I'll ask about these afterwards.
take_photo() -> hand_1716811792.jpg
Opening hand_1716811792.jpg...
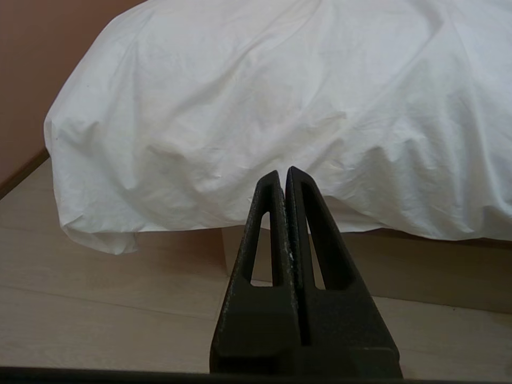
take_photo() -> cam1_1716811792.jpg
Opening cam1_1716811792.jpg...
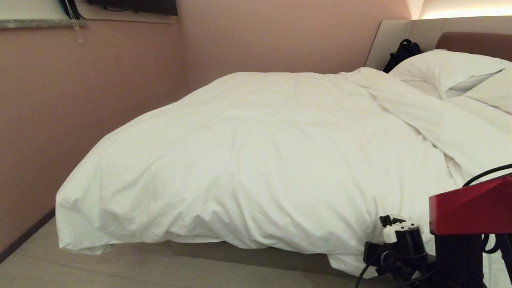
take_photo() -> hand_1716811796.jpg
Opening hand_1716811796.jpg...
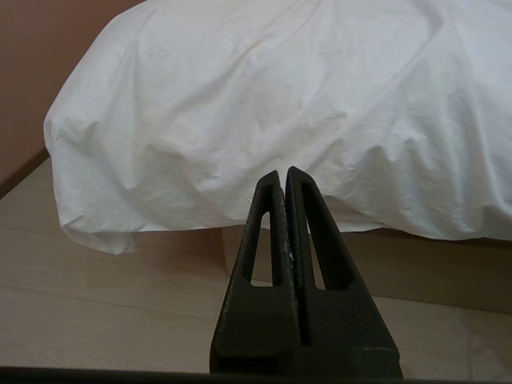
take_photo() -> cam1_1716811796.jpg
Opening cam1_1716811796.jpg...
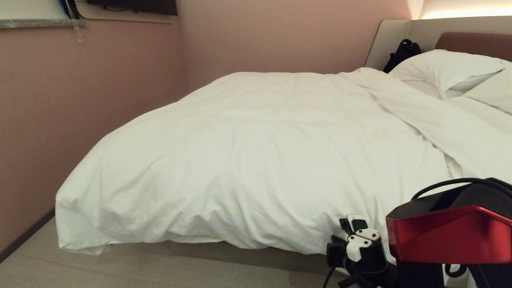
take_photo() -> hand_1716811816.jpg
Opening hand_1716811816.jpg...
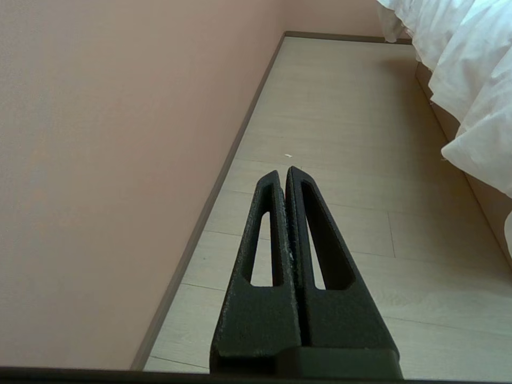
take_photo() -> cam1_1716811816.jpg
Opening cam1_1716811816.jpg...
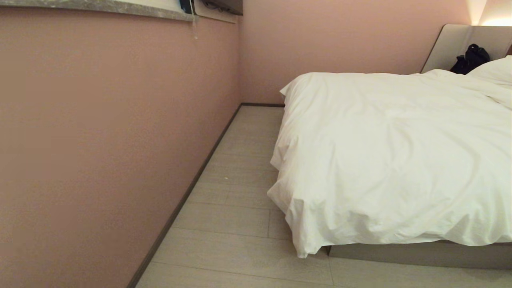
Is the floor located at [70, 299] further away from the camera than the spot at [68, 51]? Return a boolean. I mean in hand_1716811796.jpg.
False

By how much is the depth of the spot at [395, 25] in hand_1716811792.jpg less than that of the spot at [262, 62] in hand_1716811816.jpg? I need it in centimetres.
128.5 centimeters

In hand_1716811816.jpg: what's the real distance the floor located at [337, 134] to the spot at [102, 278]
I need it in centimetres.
122.4 centimeters

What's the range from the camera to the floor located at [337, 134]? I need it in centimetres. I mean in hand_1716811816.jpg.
153.9 centimeters

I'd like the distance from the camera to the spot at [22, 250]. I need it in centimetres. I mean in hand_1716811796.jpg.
102.5 centimeters

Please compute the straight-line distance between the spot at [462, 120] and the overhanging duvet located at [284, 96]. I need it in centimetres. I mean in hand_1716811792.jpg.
23.8 centimeters

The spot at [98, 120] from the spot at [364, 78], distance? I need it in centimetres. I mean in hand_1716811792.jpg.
39.4 centimeters

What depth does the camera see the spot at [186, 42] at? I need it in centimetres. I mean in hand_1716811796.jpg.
54.3 centimeters

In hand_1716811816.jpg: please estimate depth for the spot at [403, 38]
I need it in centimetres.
252.1 centimeters

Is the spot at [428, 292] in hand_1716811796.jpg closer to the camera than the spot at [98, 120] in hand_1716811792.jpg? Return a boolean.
False

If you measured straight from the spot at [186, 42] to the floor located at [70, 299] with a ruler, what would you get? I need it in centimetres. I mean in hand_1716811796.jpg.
72.1 centimeters

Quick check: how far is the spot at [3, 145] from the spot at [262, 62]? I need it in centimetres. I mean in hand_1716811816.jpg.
161.4 centimeters

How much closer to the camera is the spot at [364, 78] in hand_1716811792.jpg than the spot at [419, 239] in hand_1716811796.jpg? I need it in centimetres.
24.4 centimeters

